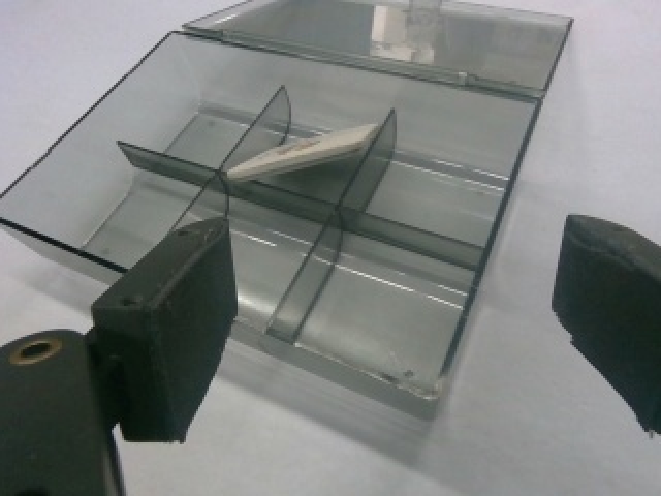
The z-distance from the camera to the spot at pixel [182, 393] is 75 millimetres.
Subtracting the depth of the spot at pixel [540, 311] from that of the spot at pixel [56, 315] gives 36 millimetres.
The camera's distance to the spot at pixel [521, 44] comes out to 250 millimetres.
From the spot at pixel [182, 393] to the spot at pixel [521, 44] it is 262 millimetres.
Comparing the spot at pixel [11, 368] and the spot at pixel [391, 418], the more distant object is the spot at pixel [391, 418].
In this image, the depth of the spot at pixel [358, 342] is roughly 171 millimetres.
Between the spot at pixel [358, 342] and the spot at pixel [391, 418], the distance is 30 millimetres.
